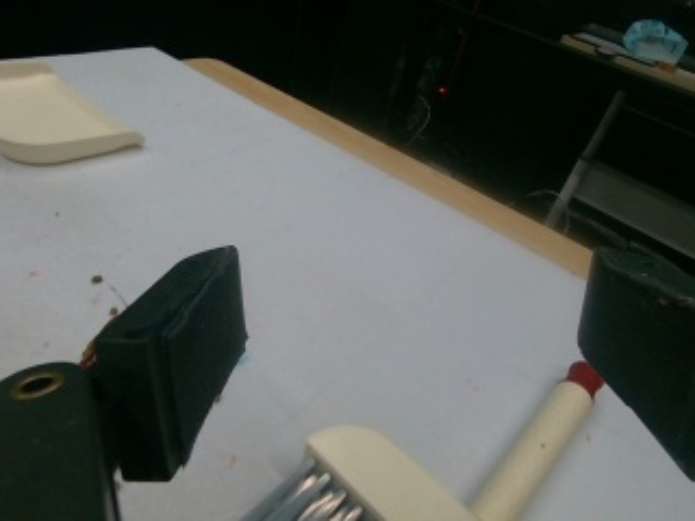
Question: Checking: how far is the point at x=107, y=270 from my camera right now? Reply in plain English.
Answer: 12.0 inches, roughly.

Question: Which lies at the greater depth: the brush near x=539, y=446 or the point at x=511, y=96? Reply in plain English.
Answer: The point at x=511, y=96 is the more distant one.

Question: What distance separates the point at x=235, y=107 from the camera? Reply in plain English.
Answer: 21.3 inches.

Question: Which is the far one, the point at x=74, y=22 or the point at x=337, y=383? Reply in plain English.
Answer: The point at x=74, y=22 is deeper.

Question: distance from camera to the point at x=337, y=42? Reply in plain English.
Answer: Roughly 60.8 inches.

